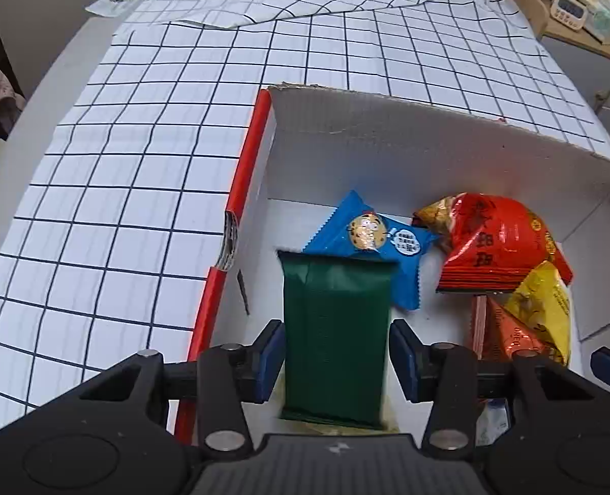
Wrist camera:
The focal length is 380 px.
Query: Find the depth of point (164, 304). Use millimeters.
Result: approximately 251 millimeters
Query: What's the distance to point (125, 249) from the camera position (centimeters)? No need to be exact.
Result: approximately 27 centimeters
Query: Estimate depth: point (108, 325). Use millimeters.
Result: approximately 239 millimeters
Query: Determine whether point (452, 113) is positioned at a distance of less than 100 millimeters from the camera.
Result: nope
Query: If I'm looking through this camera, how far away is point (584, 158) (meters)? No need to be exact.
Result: approximately 0.21 meters
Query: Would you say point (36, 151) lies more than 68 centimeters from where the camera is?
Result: nope
